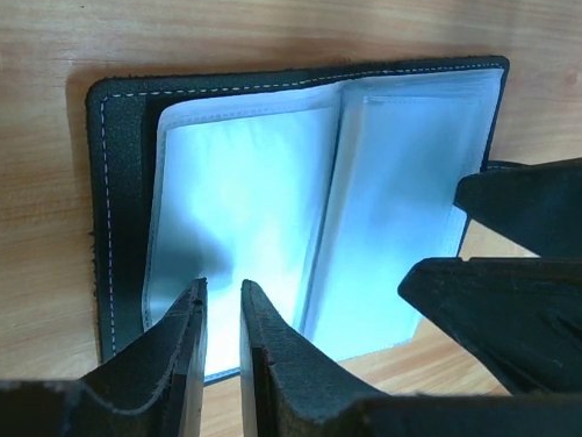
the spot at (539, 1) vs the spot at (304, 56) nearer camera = The spot at (304, 56).
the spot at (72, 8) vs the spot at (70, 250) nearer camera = The spot at (72, 8).
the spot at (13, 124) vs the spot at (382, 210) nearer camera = The spot at (13, 124).
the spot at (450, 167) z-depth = 184 mm.
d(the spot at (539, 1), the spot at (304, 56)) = 110 mm.
